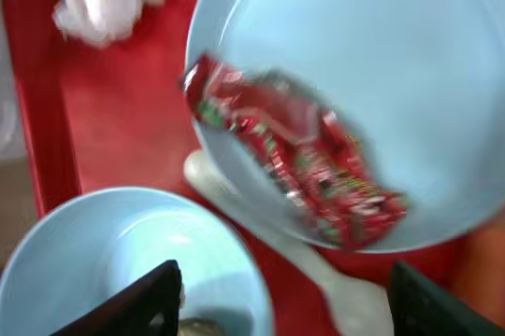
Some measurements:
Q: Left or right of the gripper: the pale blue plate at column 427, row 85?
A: right
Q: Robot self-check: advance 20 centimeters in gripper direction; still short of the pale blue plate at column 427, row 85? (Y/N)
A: N
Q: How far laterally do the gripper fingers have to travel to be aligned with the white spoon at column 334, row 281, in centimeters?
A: 2.8 centimeters right
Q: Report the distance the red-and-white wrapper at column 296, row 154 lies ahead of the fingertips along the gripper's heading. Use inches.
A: 3.2 inches
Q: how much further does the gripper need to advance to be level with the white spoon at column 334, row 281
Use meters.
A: 0.061 meters
